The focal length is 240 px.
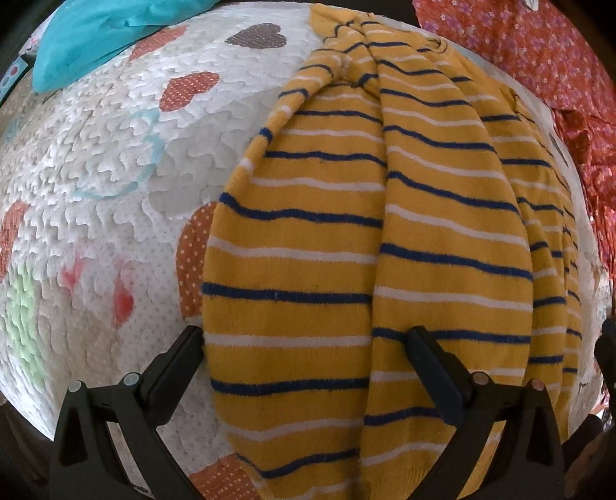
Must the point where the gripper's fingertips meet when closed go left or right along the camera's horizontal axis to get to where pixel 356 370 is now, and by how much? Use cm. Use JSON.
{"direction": "right", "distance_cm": 2.4}

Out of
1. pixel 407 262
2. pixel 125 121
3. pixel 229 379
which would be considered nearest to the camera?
pixel 229 379

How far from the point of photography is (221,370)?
9.2 centimetres

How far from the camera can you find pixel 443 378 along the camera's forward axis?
0.068 m

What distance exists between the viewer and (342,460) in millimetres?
88

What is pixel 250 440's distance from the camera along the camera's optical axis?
8.6 cm

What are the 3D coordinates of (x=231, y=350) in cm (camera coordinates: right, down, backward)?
(-3.3, 4.0, -9.5)

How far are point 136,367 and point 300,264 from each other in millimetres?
106

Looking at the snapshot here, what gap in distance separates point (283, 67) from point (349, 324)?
0.229 metres

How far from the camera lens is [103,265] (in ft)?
0.341

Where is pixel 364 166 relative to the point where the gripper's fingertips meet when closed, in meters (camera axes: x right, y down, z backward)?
(0.036, -0.091, -0.002)

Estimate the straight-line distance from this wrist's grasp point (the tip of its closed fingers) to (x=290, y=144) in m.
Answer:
0.108

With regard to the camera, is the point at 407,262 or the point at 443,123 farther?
the point at 443,123

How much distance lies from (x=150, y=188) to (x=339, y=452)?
0.618 feet

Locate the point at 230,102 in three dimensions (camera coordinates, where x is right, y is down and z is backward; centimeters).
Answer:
(-6.2, -12.7, -15.4)

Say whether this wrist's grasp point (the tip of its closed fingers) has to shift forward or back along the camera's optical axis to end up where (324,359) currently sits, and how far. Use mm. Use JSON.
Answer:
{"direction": "back", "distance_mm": 29}

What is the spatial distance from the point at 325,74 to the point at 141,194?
16.3 cm

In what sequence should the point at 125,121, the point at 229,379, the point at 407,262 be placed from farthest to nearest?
1. the point at 125,121
2. the point at 407,262
3. the point at 229,379

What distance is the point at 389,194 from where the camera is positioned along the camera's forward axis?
124 mm

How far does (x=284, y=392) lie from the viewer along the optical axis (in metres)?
0.096

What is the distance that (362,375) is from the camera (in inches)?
3.97

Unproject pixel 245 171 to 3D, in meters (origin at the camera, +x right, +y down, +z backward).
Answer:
(-0.033, -0.047, -0.118)

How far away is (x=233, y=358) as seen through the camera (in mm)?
94

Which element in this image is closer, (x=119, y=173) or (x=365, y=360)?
(x=365, y=360)

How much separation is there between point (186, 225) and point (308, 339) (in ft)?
0.293

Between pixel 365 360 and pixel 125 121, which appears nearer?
pixel 365 360

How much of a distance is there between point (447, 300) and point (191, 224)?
0.470 ft
